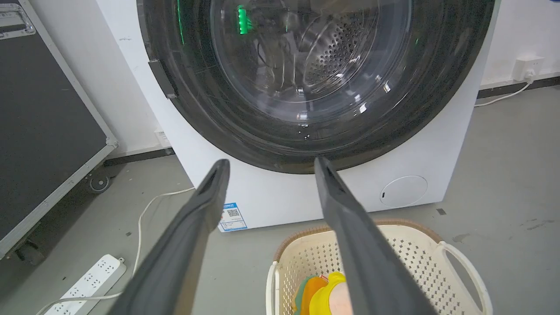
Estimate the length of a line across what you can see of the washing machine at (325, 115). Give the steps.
Actual span ≈ 61.3 cm
Edges: (155, 115), (470, 115)
Span in pixels = 470 − 155 = 315 px
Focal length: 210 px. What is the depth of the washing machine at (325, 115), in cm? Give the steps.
Distance from the camera = focal length × actual span ÷ span in pixels = 210 × 61.3 ÷ 315 = 40.9 cm
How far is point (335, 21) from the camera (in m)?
0.35
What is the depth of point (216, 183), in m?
0.10
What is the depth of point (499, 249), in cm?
45.0
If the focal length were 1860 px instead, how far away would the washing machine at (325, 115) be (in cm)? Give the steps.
Distance from the camera = focal length × actual span ÷ span in pixels = 1860 × 61.3 ÷ 315 = 362.0 cm
